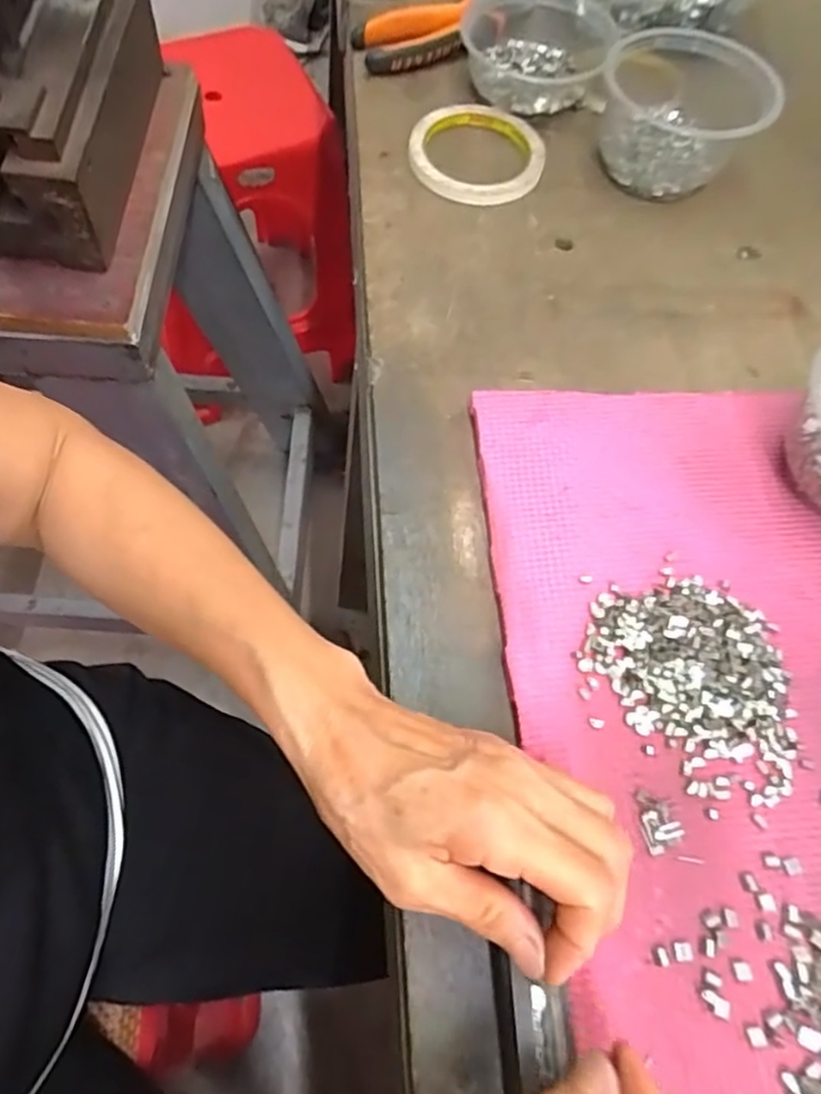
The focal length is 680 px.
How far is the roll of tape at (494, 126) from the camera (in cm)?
49.9
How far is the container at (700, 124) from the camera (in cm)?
48.4
